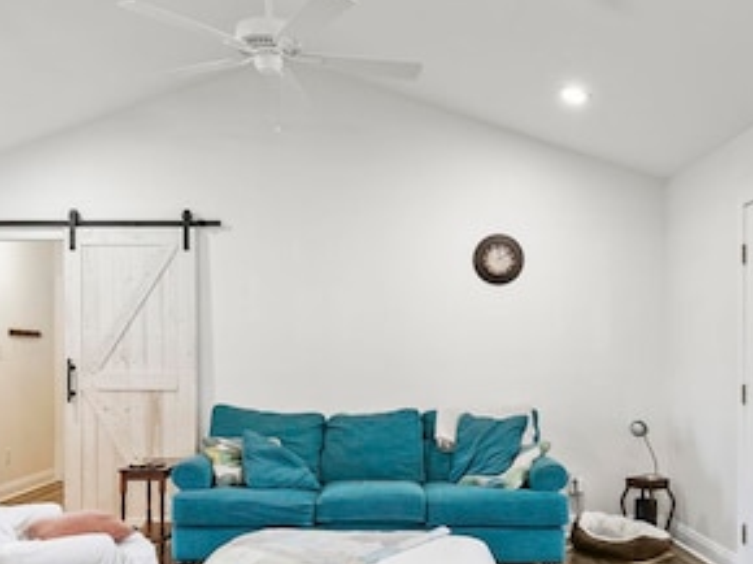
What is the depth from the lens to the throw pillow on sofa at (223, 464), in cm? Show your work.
Edges: (223, 436), (223, 486)
Physical span parallel to the image plane ≈ 31.2 cm
Span in the image = 486 − 436 = 50 px
Focal length ≈ 740 px
Depth = focal length × physical span / span in the image = 740 × 31.2 / 50 = 461.8 cm
